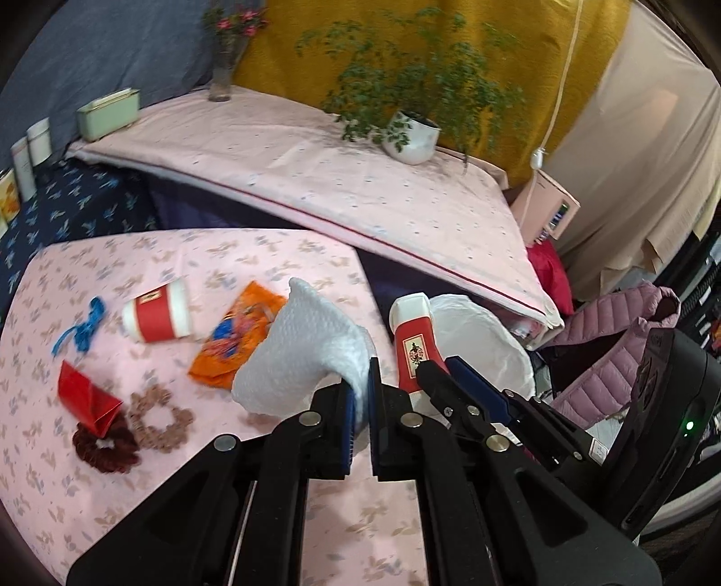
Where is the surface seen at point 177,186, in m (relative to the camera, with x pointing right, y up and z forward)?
(-0.502, 0.288, 0.596)

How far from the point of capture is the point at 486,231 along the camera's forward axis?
640 millimetres

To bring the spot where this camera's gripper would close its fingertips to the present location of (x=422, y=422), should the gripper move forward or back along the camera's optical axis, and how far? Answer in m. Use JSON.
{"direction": "back", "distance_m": 0.054}

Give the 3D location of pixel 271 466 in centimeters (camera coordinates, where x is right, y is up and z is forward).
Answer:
(-2.3, -4.4, 5.7)

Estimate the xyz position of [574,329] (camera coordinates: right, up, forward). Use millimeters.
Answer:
(754, -132, 762)

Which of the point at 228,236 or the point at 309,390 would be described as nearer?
the point at 309,390

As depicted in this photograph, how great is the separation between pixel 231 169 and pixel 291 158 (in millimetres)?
156

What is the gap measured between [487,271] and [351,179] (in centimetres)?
34.4

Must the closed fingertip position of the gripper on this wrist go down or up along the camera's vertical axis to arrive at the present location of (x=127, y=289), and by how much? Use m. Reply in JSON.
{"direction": "up", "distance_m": 0.039}

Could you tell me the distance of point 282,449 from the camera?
0.064 m

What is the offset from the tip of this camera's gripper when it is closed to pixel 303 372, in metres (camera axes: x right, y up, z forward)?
(-0.029, -0.005, 0.001)

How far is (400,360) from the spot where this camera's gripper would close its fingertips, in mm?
55

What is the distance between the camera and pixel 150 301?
25.3cm

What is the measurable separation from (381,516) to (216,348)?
0.262m

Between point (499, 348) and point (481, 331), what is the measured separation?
0.151ft

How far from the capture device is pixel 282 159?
1.783 ft

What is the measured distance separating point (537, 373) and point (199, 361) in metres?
1.457

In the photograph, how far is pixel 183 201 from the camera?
0.627 metres

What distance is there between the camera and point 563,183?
791 millimetres

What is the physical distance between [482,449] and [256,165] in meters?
0.582

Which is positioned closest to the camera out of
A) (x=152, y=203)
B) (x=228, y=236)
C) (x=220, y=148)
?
(x=228, y=236)

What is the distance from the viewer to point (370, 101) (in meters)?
0.548

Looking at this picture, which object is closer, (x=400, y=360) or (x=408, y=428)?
(x=408, y=428)

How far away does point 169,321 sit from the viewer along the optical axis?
0.256 metres

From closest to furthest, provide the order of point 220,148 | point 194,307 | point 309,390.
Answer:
point 309,390, point 194,307, point 220,148

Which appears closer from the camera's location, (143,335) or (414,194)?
(143,335)

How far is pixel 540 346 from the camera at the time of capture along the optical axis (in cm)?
81.3
